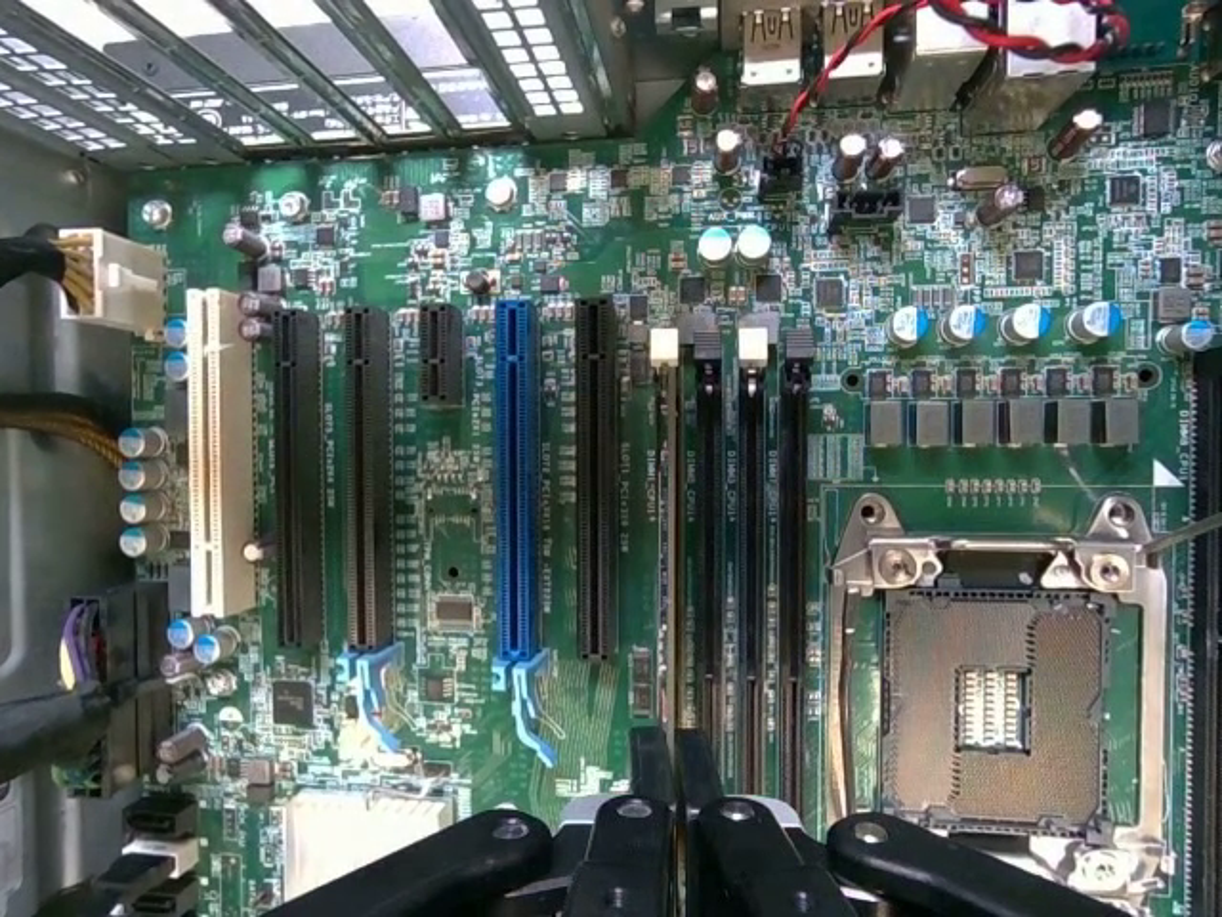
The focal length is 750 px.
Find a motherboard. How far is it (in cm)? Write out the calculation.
Location: (690, 425)
Endpoints: (165, 485), (1192, 485)
Apparent size = 1192 - 165 = 1027 px
Actual size ≈ 26.4 cm
Depth = focal length × actual size / apparent size = 750 × 26.4 / 1027 = 19.3 cm
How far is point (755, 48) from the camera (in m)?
0.172
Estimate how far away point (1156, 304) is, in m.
0.174
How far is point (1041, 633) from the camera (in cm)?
17.8
